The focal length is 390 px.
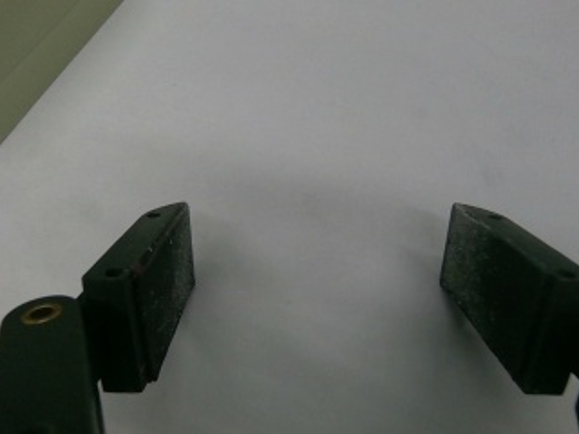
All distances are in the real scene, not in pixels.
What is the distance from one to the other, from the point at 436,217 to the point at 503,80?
6.7cm

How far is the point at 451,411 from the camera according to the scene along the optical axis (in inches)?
3.64

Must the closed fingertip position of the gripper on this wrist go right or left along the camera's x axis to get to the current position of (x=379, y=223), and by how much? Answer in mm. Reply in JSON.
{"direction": "right", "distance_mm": 19}

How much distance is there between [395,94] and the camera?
0.139 m

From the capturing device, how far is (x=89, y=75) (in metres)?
0.140

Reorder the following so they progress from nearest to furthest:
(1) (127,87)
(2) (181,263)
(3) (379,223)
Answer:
(2) (181,263) → (3) (379,223) → (1) (127,87)

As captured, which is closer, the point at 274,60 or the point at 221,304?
the point at 221,304

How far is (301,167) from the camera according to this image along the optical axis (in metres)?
0.124

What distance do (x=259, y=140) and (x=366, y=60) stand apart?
0.054m

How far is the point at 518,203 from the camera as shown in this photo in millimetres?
120

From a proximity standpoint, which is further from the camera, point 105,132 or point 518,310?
point 105,132

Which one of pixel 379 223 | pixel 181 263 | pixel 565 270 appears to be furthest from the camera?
pixel 379 223

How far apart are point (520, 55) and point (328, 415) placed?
0.147 metres

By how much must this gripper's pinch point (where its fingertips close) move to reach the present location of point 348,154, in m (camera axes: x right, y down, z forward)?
(0.011, -0.026, 0.014)

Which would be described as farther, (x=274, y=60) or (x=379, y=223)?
(x=274, y=60)

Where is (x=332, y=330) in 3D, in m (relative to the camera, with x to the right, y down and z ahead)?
(0.011, 0.029, 0.101)

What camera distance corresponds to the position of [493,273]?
76 millimetres

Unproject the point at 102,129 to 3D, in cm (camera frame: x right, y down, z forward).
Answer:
(-6.2, -2.9, 12.8)

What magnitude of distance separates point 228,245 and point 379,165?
0.053 m

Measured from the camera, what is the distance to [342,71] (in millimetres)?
144

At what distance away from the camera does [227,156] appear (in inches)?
4.91

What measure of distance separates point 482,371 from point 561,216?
0.056 m

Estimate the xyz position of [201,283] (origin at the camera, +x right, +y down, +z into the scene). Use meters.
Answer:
(-0.024, 0.018, 0.105)

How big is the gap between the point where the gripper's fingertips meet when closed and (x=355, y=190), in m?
0.021

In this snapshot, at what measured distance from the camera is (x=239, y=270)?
10.7cm

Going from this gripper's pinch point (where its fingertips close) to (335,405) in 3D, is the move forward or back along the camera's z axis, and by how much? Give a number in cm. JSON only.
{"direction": "back", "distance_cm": 2.0}

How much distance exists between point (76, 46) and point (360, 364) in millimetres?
145
